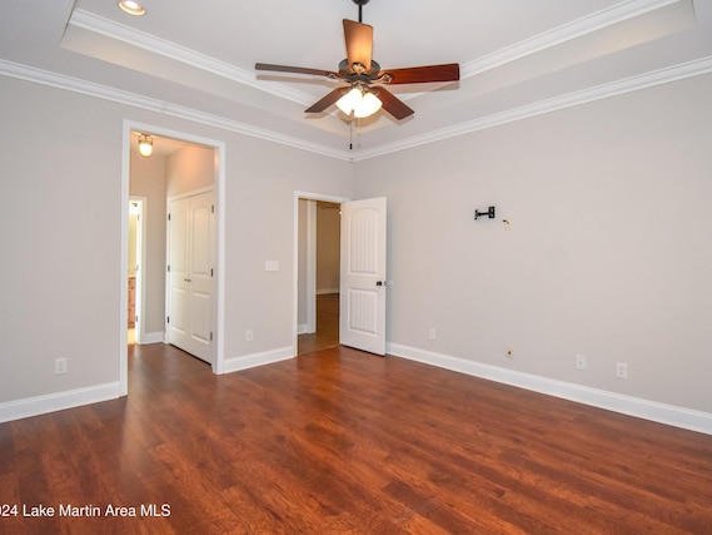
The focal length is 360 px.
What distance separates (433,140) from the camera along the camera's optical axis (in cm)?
432

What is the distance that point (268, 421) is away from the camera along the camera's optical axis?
9.52ft

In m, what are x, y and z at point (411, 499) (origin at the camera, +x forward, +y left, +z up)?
(1.95, -0.31, -1.26)

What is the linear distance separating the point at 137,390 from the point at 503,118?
4555 mm

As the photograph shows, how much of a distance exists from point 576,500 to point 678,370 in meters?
1.63

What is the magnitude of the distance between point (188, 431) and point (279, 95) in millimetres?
3248

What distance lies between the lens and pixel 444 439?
2.58m

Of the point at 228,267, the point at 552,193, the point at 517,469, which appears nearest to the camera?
the point at 517,469

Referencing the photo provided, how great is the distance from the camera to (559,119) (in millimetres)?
3293

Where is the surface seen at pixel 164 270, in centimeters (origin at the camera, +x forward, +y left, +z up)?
(560, 289, -4)

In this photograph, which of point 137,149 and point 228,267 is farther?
point 137,149

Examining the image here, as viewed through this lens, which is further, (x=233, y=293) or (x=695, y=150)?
(x=233, y=293)

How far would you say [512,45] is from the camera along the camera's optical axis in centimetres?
294

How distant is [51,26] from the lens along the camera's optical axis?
2469 mm

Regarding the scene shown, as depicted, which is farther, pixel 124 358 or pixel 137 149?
pixel 137 149

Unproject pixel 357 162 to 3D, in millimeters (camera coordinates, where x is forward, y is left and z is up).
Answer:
(5341, -32, 1563)

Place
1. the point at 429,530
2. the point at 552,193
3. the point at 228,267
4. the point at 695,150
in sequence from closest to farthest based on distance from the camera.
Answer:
the point at 429,530, the point at 695,150, the point at 552,193, the point at 228,267

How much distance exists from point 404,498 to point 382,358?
267cm

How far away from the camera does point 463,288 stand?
406 centimetres

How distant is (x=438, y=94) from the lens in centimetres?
356

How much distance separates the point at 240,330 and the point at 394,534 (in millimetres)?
2995

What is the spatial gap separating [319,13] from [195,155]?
2.83 meters

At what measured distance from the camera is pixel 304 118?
4.10 meters
